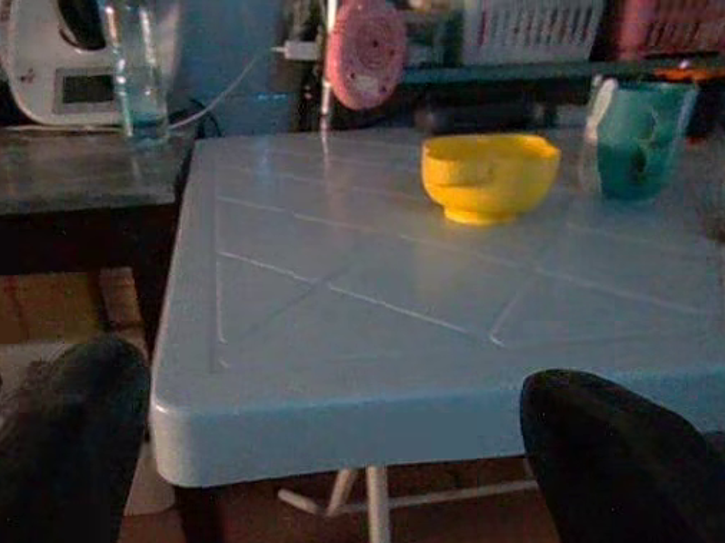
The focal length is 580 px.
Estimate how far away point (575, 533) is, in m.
0.084
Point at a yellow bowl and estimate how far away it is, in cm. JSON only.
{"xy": [489, 178], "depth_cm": 41.2}
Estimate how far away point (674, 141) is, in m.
0.455
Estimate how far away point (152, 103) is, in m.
0.781
